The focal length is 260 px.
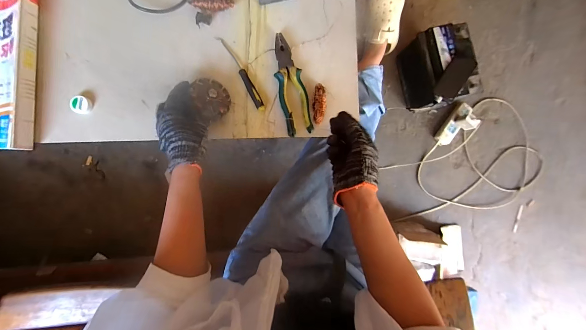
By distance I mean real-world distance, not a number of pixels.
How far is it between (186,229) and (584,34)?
1.63 m

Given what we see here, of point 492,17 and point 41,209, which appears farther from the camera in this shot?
point 492,17

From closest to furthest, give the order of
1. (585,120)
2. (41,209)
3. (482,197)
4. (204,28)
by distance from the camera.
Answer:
(204,28), (41,209), (482,197), (585,120)

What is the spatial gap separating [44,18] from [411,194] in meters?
1.09

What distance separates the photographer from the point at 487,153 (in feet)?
3.20

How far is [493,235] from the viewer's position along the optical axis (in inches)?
38.22

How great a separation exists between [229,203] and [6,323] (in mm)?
575

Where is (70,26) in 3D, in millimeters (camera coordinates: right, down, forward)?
(-412, -258, 478)

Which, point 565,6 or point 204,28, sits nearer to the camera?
point 204,28

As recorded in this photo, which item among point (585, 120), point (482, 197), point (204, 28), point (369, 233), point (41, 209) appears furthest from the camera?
point (585, 120)

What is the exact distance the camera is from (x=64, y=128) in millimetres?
469

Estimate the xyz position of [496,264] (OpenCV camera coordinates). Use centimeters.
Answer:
(76.6, 37.5, 96.8)

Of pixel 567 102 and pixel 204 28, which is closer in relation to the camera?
pixel 204 28

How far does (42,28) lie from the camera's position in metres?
0.47

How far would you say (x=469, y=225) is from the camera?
966 millimetres

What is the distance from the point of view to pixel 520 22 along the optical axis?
100.8cm

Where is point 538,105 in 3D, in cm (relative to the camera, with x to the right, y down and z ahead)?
(98.4, -24.0, 103.1)

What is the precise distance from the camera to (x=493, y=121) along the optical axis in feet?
3.13

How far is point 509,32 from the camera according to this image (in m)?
1.00

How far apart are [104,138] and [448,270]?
109.3 centimetres

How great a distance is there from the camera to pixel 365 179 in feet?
1.22

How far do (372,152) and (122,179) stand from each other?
0.89 metres

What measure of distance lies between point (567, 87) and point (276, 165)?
47.47 inches
